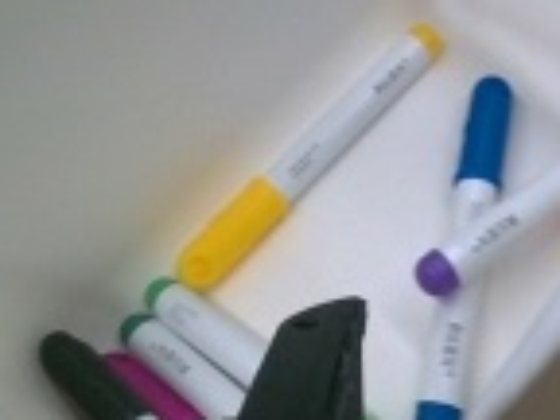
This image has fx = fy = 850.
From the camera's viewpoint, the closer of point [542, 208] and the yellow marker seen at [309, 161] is point [542, 208].
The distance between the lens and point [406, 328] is eleven inches.
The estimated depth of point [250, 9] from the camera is twelve inches.
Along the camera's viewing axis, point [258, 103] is thirteen inches out.
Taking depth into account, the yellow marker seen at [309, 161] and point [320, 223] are one inch apart.
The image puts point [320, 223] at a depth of twelve inches.
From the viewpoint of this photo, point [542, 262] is eleven inches away.
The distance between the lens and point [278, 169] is thirteen inches.
